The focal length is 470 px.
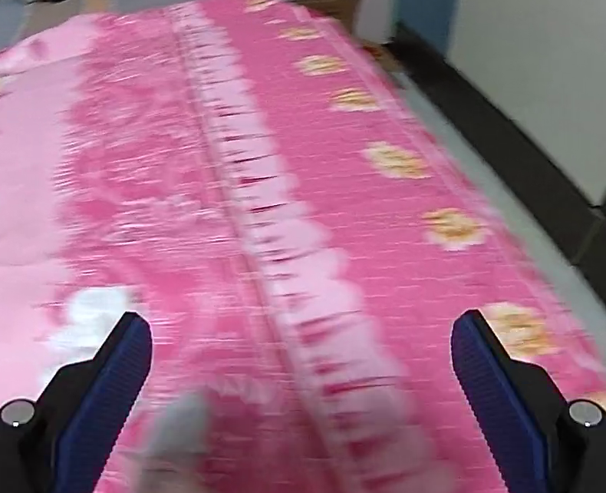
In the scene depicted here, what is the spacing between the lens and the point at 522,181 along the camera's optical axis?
1.180 meters

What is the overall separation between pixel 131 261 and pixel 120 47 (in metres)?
0.348

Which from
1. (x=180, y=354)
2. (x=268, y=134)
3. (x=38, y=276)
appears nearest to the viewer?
(x=180, y=354)

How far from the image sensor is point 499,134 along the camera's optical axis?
1.225m

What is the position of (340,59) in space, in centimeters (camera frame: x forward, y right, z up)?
(49.3, 4.2, 20.6)

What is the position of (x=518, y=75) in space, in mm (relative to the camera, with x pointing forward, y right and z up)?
(1082, 567, 434)

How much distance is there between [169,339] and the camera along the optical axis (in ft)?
0.823

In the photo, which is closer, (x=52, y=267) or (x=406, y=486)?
(x=406, y=486)

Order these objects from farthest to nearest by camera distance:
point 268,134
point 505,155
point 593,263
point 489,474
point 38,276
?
point 505,155
point 593,263
point 268,134
point 38,276
point 489,474

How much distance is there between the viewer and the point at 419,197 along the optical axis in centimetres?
34.2

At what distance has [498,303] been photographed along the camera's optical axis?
281 millimetres

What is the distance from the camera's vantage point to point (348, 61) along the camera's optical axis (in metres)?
0.497

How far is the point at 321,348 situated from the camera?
0.826 ft

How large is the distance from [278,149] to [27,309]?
22.5 cm

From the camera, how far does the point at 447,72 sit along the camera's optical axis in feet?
4.590

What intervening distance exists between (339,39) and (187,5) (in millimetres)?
276

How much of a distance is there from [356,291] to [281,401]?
0.082m

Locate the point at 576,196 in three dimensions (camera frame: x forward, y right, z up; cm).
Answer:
(99.0, 65.6, 10.4)

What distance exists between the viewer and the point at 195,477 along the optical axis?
7.32 inches

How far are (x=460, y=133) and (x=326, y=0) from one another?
0.594 metres

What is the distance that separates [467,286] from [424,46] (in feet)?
4.692

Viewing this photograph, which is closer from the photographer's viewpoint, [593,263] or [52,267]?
[52,267]

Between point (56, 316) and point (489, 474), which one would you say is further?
point (56, 316)
